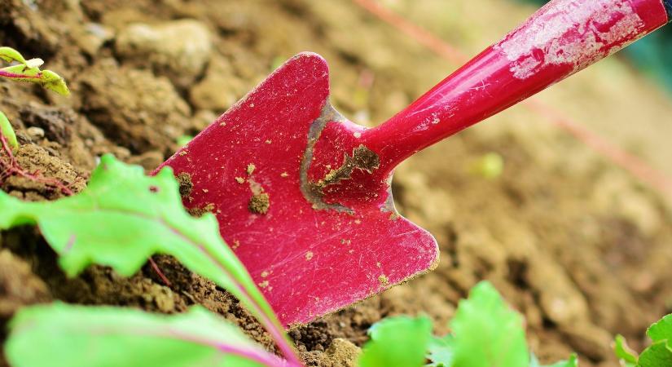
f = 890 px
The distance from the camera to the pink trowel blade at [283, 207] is 313 mm.
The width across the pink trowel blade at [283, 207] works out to 80 mm.
